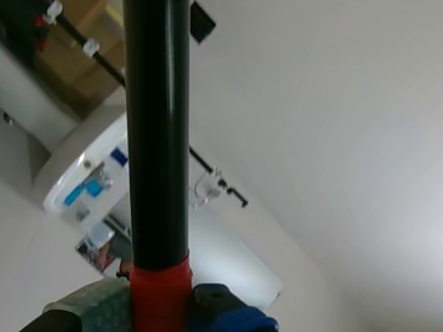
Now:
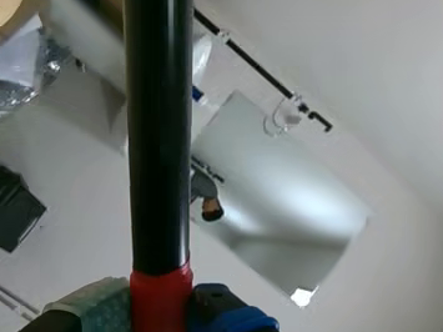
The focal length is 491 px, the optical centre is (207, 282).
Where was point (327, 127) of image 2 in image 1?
[243, 203]
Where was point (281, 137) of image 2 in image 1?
[201, 208]
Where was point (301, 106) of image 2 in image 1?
[220, 181]
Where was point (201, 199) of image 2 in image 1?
[119, 260]
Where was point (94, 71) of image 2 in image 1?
[21, 127]
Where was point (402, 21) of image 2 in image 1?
[313, 117]
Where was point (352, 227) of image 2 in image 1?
[264, 299]
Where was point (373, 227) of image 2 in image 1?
[283, 300]
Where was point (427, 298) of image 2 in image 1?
out of view
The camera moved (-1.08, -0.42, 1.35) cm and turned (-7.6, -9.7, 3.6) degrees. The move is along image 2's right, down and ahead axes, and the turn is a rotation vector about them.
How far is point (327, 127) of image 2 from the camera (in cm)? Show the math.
Match in image 1: (243, 203)
Lens distortion: small
Without the rotation = (243, 203) rotated by (7.6, 9.7, -3.6) degrees = (324, 126)
Shift in x = 324 - 327 = -3 px, too small to triangulate
Depth by eye: about 154.0 cm
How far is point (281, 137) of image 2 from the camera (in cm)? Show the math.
Match in image 1: (201, 208)
Lens distortion: small
Without the rotation = (201, 208) rotated by (7.6, 9.7, -3.6) degrees = (279, 136)
Shift in x = 279 - 281 = -2 px, too small to triangulate
Depth by eye: about 233.7 cm
